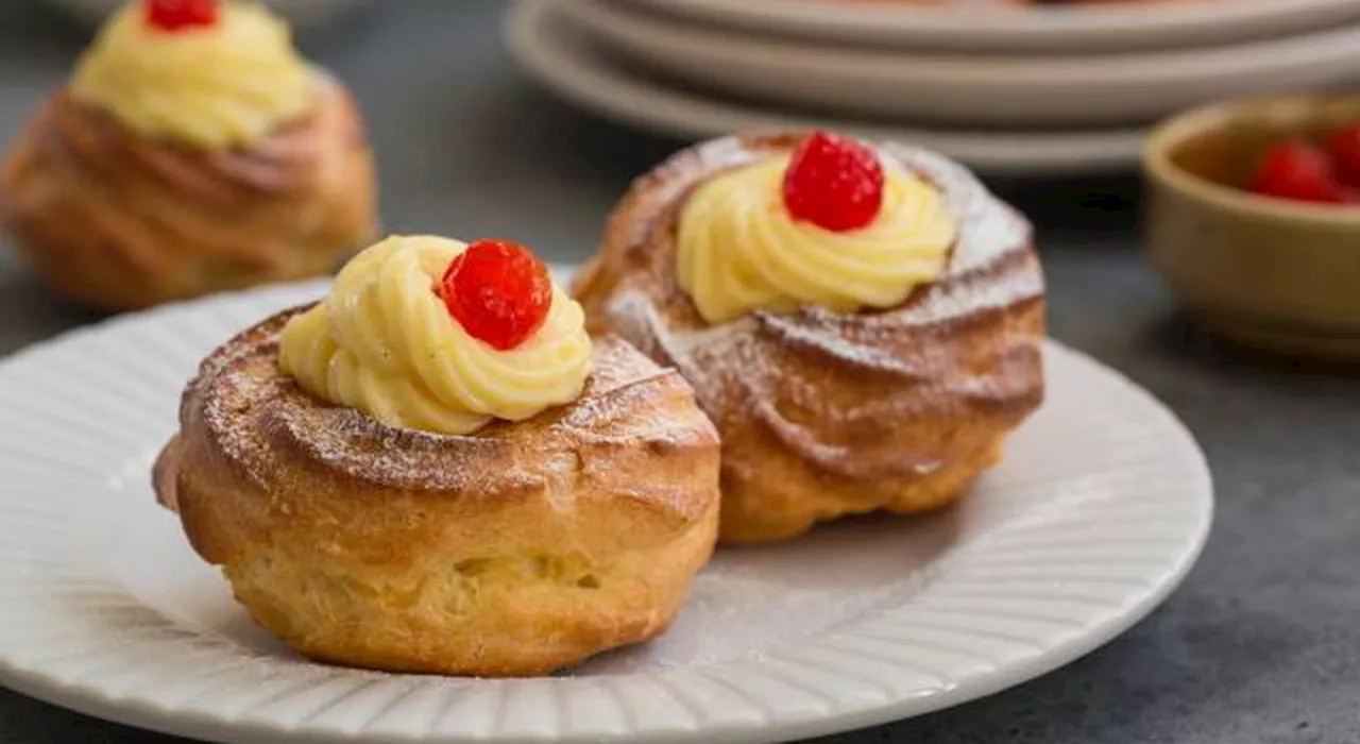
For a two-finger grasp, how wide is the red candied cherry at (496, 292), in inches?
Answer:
~0.6 inches
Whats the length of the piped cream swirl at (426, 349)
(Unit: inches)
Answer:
~1.7 inches
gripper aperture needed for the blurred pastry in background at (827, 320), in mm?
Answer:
~74 millimeters
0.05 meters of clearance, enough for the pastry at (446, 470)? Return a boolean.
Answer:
False
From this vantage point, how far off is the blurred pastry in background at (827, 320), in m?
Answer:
~0.542 meters
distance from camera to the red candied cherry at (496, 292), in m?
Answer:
~0.489 meters
